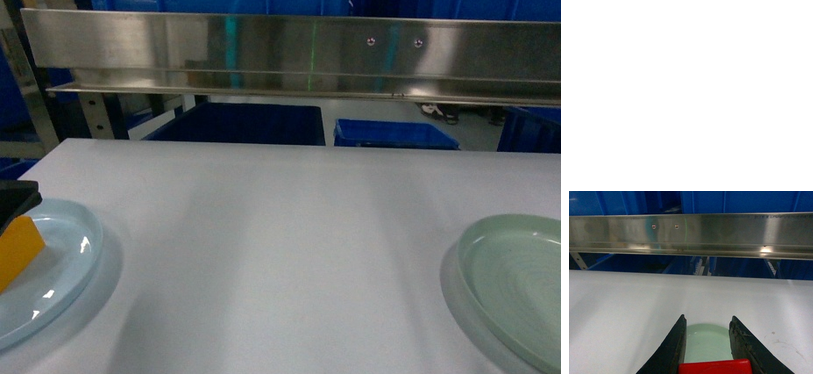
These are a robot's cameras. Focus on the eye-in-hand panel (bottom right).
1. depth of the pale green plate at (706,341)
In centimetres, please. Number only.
30.4
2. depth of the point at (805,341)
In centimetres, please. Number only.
29.9
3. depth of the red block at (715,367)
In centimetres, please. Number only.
6.9
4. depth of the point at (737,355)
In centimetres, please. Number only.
8.3
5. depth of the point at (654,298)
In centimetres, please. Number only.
41.0
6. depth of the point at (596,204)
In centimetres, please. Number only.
36.5
